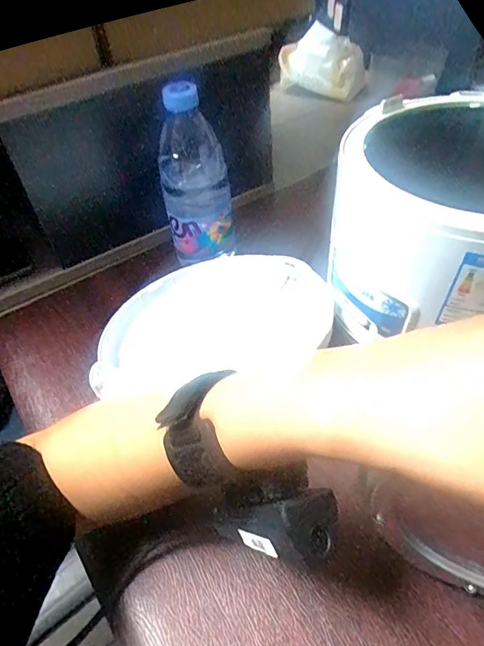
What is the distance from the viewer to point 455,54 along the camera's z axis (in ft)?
2.480

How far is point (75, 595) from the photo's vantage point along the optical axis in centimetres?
39.9

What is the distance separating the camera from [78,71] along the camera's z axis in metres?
0.413

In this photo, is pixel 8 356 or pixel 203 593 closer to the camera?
pixel 203 593

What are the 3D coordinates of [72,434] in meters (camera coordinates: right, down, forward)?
(-0.101, 0.067, 0.263)

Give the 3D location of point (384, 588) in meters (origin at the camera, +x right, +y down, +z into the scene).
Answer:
(0.094, 0.175, 0.291)

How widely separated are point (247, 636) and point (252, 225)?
49.8 centimetres

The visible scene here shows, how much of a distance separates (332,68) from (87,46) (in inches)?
22.96

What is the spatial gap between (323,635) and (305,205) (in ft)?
1.864

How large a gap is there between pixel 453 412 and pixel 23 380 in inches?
15.95

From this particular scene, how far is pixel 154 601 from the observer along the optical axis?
294mm

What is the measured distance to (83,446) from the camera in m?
0.258

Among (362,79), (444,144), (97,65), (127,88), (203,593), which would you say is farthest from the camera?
(362,79)

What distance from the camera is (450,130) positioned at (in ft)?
1.292

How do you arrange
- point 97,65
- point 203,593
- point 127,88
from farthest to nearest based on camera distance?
point 127,88 → point 97,65 → point 203,593

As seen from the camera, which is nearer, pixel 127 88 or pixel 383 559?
pixel 383 559

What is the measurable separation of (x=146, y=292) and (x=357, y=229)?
22.2cm

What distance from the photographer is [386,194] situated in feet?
1.025

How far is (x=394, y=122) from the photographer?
1.221 ft

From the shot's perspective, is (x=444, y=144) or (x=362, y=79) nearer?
(x=444, y=144)

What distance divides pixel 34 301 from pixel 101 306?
7.3 cm

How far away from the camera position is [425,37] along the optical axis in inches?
28.95

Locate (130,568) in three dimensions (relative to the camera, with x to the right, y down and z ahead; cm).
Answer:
(-7.6, 16.8, 30.2)
